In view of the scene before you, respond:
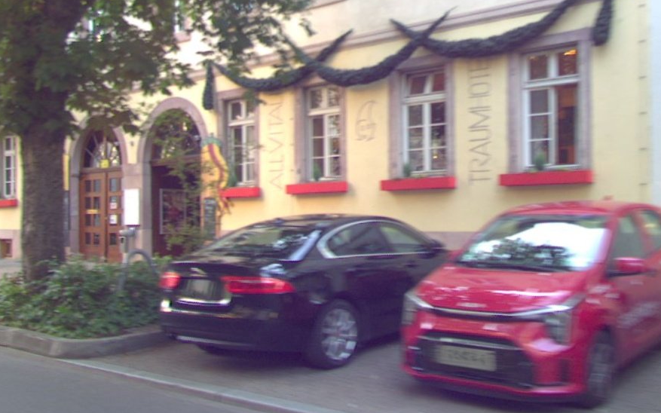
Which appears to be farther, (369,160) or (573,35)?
(369,160)

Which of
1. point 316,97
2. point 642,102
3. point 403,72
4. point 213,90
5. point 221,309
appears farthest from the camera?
point 213,90

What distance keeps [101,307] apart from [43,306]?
0.67 m

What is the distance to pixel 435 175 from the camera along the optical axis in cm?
1302

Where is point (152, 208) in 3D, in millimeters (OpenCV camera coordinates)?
(-4340, 44, 18787)

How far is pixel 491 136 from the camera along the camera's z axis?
12.1 metres

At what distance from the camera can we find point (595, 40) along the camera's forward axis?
35.2 feet

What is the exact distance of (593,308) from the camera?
5362mm

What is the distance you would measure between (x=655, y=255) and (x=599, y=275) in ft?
4.70

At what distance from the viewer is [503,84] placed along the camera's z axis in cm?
1194

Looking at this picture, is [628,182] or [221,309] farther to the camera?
[628,182]

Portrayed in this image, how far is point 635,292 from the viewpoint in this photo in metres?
5.97

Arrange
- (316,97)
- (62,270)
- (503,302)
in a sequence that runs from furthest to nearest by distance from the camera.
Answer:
(316,97) > (62,270) > (503,302)

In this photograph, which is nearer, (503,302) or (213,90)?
(503,302)

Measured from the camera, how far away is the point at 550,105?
11.5 meters

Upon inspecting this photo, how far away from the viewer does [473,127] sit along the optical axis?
12.3m

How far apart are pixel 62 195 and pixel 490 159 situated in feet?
21.1

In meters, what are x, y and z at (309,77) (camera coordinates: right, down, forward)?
(-0.39, -2.47, 14.76)

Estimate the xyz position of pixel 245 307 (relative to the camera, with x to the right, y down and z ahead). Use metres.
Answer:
(-0.73, 0.86, 6.61)

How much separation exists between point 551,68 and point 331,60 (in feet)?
14.7

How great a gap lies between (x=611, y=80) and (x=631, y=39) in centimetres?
62

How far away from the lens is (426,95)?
43.2 ft

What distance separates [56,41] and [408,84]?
21.6 feet
